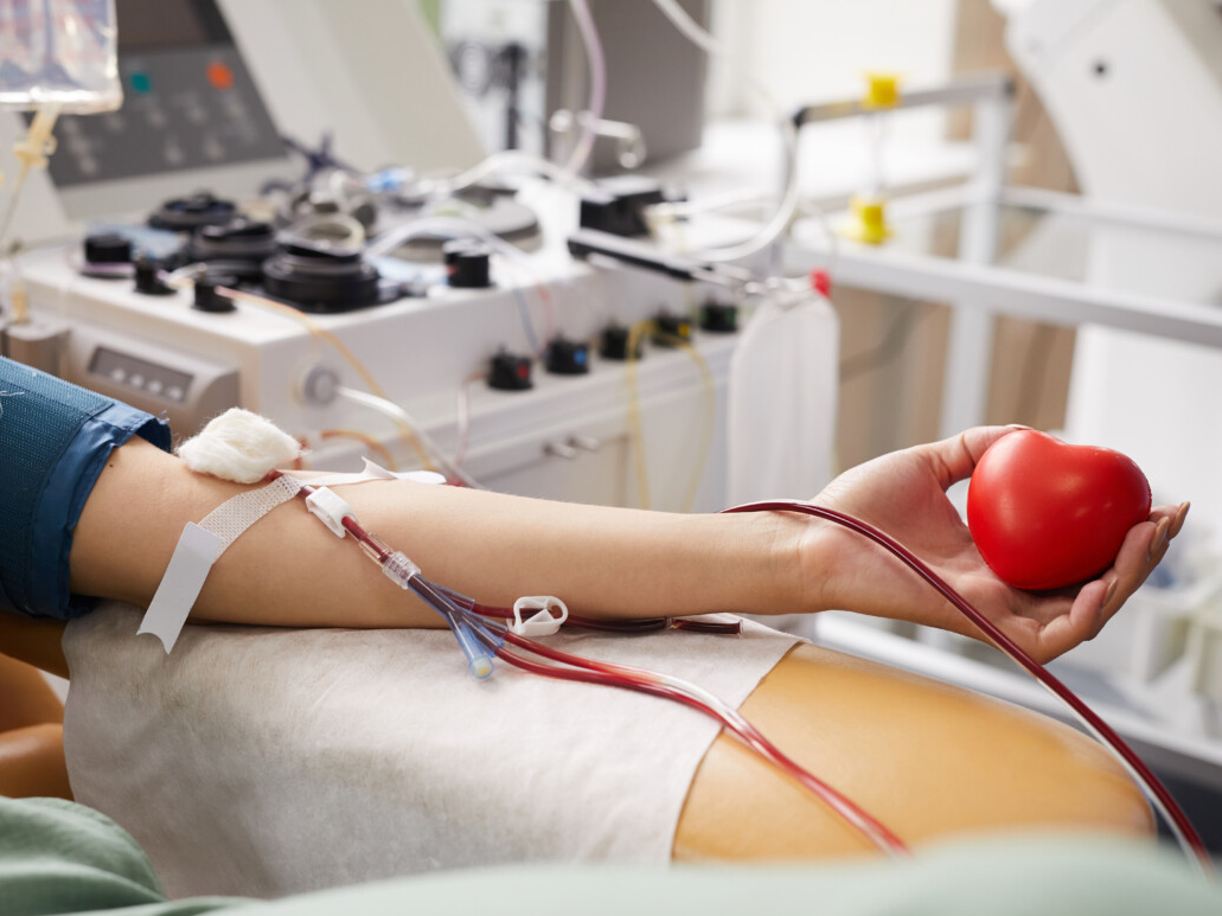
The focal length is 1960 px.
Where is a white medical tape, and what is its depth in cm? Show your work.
Location: (205, 556)
Opposite edges: (139, 634), (281, 475)
Apparent span = √((281 - 139)² + (634 - 475)²) = 213 px
Physical span ≈ 8.5 cm
Depth = focal length · physical span / apparent span = 1960 · 8.5 / 213 = 78.2 cm
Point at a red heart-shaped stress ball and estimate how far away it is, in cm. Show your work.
Location: (1053, 508)
Opposite edges: (967, 516), (1151, 499)
Apparent span = √((1151 - 967)² + (516 - 499)²) = 185 px
Physical span ≈ 6.9 cm
Depth = focal length · physical span / apparent span = 1960 · 6.9 / 185 = 73.1 cm
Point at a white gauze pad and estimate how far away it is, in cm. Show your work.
Location: (240, 448)
Opposite edges: (176, 450), (298, 443)
Apparent span = √((298 - 176)² + (450 - 443)²) = 122 px
Physical span ≈ 5.0 cm
Depth = focal length · physical span / apparent span = 1960 · 5.0 / 122 = 80.3 cm
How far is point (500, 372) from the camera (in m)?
1.106
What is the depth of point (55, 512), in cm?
78.7
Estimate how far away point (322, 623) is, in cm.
78.5
